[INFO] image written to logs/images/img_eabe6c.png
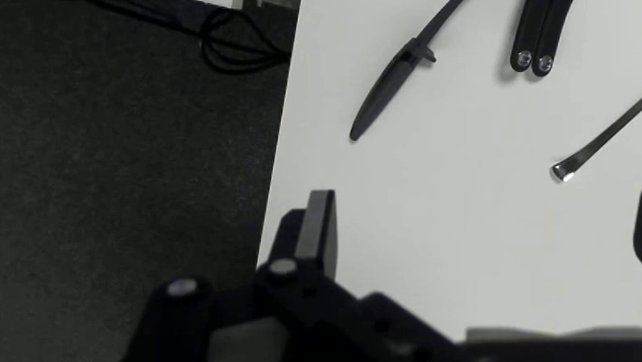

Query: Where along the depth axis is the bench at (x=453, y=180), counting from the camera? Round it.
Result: 0.6 meters
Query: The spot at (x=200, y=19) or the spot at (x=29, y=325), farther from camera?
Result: the spot at (x=29, y=325)
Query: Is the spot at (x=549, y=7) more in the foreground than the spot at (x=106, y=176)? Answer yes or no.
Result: yes
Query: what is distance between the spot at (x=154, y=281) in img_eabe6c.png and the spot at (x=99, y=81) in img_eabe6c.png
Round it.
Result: 0.6 meters
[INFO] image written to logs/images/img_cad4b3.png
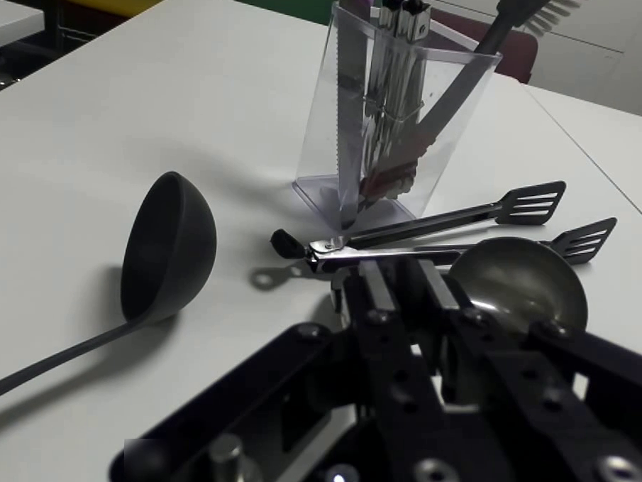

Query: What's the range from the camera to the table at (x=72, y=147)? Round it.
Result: 0.4 meters
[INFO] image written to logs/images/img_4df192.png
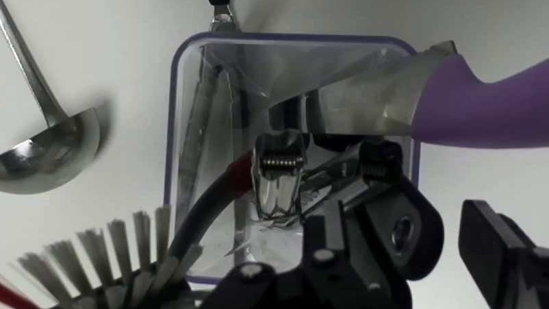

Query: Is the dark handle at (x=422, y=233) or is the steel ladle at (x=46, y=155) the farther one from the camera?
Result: the steel ladle
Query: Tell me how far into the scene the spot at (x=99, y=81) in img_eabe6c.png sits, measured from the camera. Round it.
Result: 1.7 meters
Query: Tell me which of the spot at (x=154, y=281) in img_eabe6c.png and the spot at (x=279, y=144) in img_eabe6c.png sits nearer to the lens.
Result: the spot at (x=279, y=144) in img_eabe6c.png
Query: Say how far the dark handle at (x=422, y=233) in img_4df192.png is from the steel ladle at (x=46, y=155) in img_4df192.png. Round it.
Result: 0.3 meters
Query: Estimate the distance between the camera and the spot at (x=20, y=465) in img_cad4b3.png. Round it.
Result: 0.2 meters
